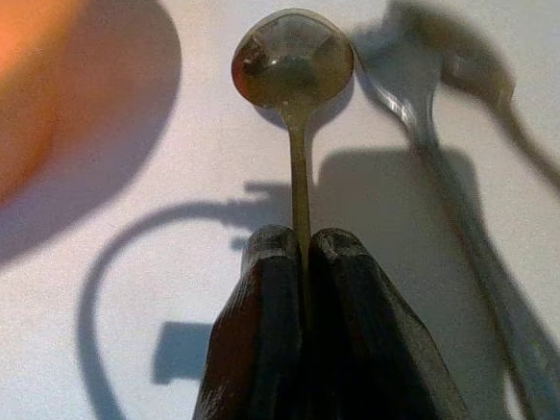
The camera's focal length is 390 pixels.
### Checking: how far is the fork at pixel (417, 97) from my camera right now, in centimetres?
12.9

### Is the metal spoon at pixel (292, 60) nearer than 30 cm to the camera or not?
yes

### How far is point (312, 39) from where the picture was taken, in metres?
0.139

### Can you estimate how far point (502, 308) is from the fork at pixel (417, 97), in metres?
0.070

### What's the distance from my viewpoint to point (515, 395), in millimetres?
88

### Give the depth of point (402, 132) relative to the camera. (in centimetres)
12.6

